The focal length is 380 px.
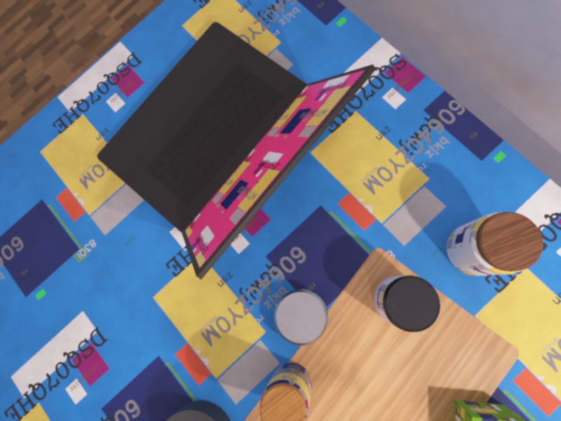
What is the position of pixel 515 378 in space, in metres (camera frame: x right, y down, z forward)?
(0.352, 0.252, 0.566)

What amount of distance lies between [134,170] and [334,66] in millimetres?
416

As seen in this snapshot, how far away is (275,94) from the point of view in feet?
2.255

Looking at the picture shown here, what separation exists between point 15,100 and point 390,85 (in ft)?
6.277

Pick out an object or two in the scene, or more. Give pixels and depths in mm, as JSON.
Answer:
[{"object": "jar", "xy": [287, 394], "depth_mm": 475}, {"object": "can", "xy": [301, 317], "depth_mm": 586}, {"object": "laptop", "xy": [222, 138], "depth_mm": 685}]

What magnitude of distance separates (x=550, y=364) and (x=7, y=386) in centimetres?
89.3

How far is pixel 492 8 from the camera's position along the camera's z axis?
1.926 feet

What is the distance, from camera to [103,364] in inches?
25.50

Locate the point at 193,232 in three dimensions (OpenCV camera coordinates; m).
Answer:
(-0.138, 0.035, 0.601)

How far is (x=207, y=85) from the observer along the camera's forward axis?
0.709 metres

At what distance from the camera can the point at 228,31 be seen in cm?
72.5

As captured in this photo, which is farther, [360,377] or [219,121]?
[219,121]

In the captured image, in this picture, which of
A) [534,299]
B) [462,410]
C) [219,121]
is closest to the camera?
[462,410]

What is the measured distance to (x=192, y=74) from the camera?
71.8 cm

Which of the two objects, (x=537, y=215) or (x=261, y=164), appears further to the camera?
(x=537, y=215)

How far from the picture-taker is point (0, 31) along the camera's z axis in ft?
6.326

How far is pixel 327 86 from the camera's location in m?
0.572

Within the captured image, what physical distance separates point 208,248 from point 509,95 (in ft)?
2.004
